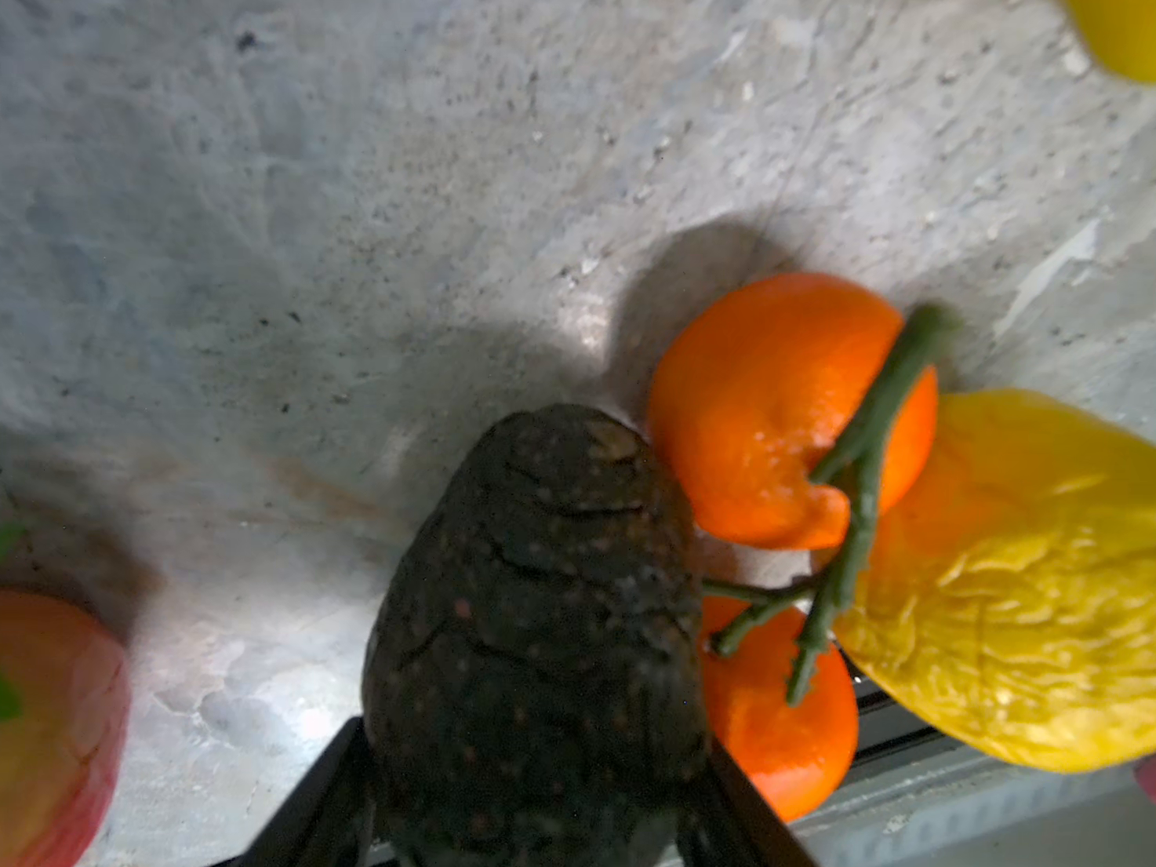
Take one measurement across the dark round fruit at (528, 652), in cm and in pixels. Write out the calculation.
Real size: about 4.7 cm
Edge pixels: (366, 662), (696, 642)
Size in pixels = sqrt((696 - 366)^2 + (662 - 642)^2) = 331 px
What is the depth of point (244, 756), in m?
0.135
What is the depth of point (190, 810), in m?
0.143
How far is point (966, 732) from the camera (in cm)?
8.5
